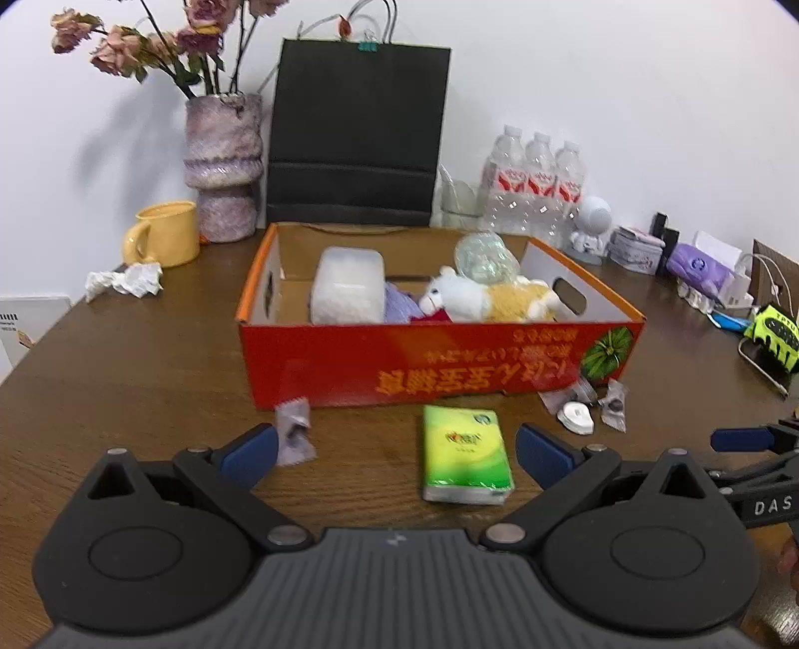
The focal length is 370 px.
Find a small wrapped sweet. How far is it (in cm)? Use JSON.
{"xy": [295, 432], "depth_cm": 22.3}
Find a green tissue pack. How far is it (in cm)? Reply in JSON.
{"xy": [467, 452], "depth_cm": 21.0}
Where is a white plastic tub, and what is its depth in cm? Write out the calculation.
Position in the image: (348, 285)
Opposite edges: (312, 285), (384, 287)
Apparent size = sqrt((384 - 312)^2 + (287 - 285)^2) = 72 px
True size ≈ 6.5 cm
Distance = focal length * true size / apparent size = 370 * 6.5 / 72 = 33.4 cm
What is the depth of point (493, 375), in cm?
27.0
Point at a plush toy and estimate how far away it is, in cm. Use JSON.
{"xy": [492, 297], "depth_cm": 32.0}
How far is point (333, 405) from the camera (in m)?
0.256
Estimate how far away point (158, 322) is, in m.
0.332
